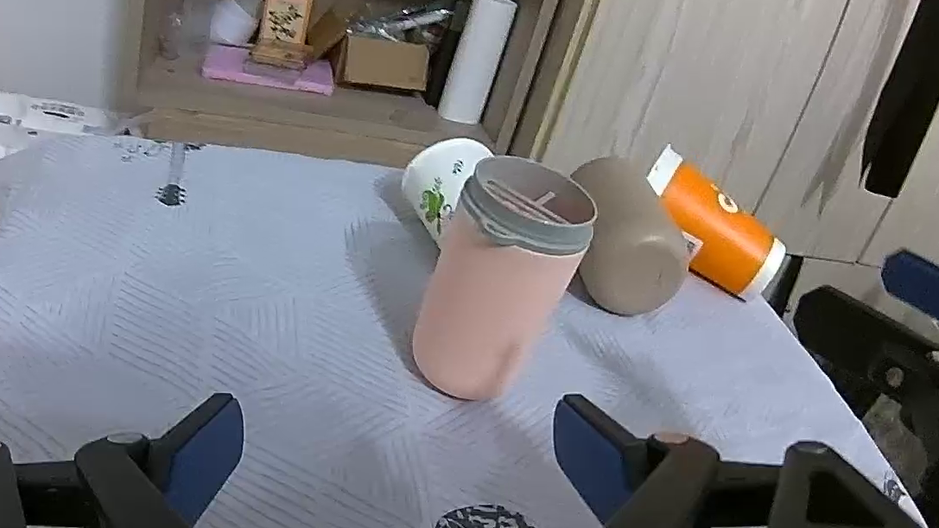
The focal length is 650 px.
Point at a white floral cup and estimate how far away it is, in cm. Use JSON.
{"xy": [439, 187], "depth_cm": 41.4}
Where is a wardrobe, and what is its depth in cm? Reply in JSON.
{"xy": [771, 23], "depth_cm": 70.1}
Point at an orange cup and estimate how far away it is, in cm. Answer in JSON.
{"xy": [715, 232], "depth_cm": 48.1}
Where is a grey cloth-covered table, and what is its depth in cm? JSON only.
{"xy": [177, 309], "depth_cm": 32.8}
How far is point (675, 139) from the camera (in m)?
0.79
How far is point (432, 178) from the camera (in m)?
0.42
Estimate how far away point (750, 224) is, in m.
0.48
